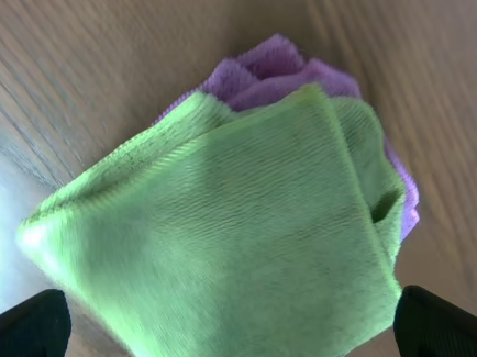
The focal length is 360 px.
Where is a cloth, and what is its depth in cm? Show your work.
Location: (214, 237)
Edges: (117, 335), (382, 143)
Size in pixels = sqrt((382 - 117)**2 + (335 - 143)**2) = 327 px
Actual size ~ 15.7 cm
Depth = focal length * actual size / size in pixels = 360 * 15.7 / 327 = 17.3 cm
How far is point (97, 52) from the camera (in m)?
0.183
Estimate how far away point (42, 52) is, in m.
0.175
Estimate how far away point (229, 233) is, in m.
0.158
